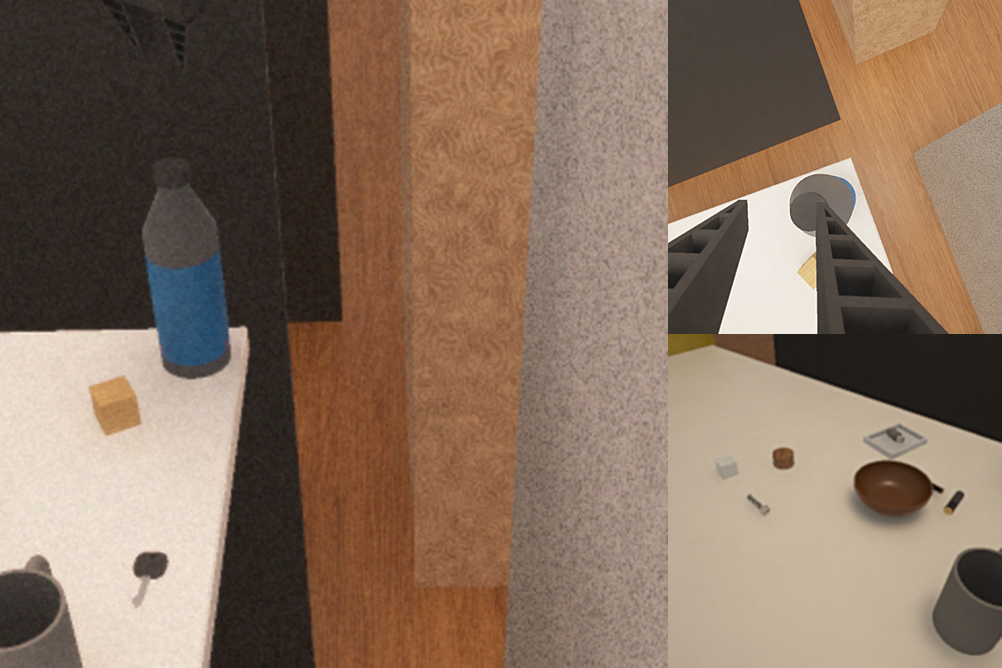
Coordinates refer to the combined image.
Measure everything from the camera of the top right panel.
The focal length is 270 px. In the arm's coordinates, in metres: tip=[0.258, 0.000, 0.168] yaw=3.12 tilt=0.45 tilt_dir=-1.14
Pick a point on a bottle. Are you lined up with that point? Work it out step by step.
Bottle: pixel (808, 200)
Where the gripper would land: (815, 202)
Offset right in the image: about -0.005 m
Offset up in the image: about 0.001 m
Image right, in the arm's axes = (cos(yaw), sin(yaw)) = (cos(3.12), sin(3.12)) = (-1.000, 0.022)
Image up, in the arm's axes = (-sin(yaw), cos(yaw)) = (-0.022, -1.000)
Move = offset right * image right + offset up * image up = -0.005 * (-1.000, 0.022) + 0.001 * (-0.022, -1.000) = (0.005, -0.001) m
New position = tip + move = (0.258, 0.000) + (0.005, -0.001) = (0.263, -0.001) m
Length of the move = sqrt(0.005^2 + (-0.001)^2) = 0.005 m
Lined up (within 0.02 m)? 0.005 < 0.02, so yes
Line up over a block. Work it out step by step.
Block: pixel (809, 271)
Where the gripper would land: (815, 202)
Offset right in the image: about -0.033 m
Offset up in the image: about -0.109 m
Image right, in the arm's axes = (cos(yaw), sin(yaw)) = (cos(3.12), sin(3.12)) = (-1.000, 0.022)
Image up, in the arm's axes = (-sin(yaw), cos(yaw)) = (-0.022, -1.000)
Move = offset right * image right + offset up * image up = -0.033 * (-1.000, 0.022) + (-0.109) * (-0.022, -1.000) = (0.035, 0.108) m
New position = tip + move = (0.258, 0.000) + (0.035, 0.108) = (0.293, 0.108) m
Length of the move = sqrt(0.035^2 + 0.108^2) = 0.114 m
Lined up before moving (within 0.02 m)? 0.114 >= 0.02, so no
